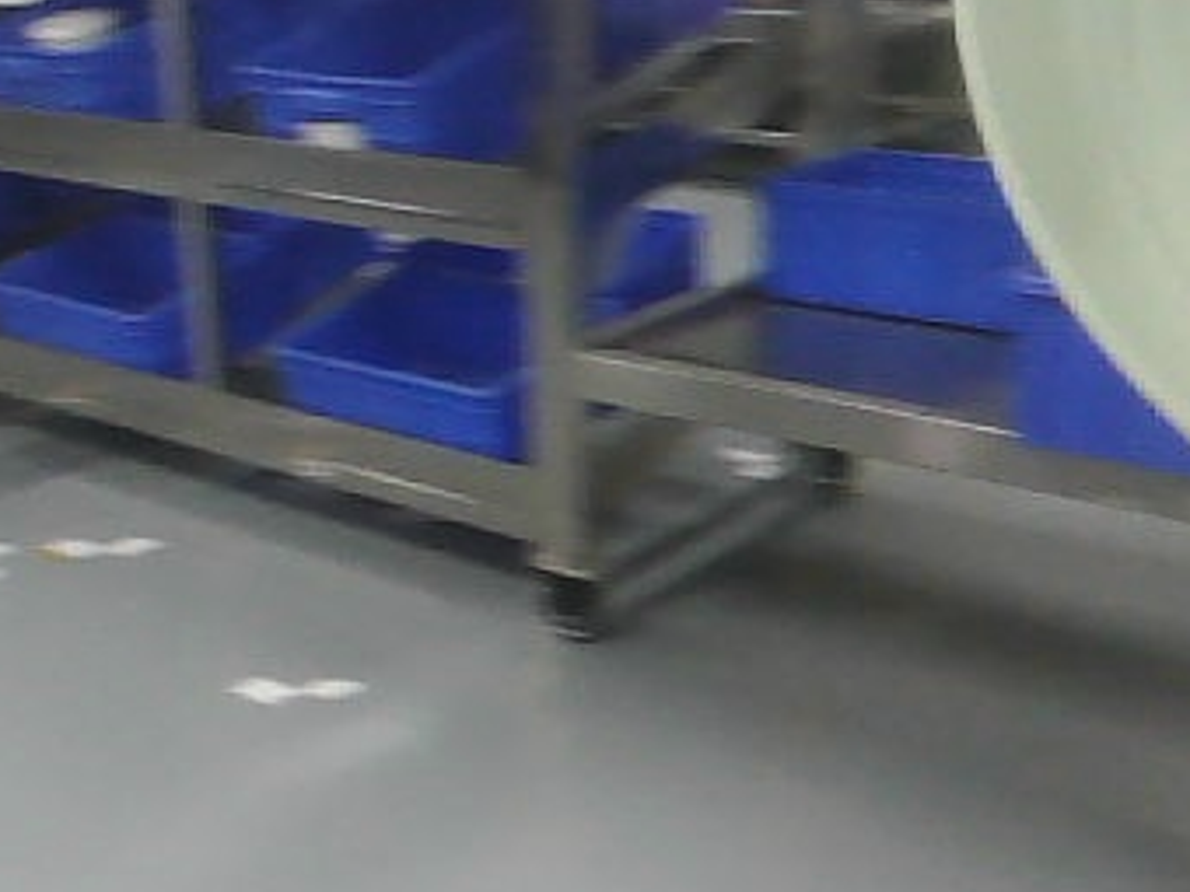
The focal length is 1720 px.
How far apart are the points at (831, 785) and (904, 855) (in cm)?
13.8
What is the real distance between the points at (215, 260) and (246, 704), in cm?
111.7
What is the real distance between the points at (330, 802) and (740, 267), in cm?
101.7
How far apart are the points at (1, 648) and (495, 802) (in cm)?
74.0
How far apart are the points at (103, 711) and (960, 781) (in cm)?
100.8
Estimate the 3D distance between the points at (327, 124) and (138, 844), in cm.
102.8
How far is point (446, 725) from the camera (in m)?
2.067
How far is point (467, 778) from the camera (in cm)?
193.3
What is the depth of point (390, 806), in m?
1.889
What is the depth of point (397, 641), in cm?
229.1
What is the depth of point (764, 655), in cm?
223.1
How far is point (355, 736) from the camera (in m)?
2.037
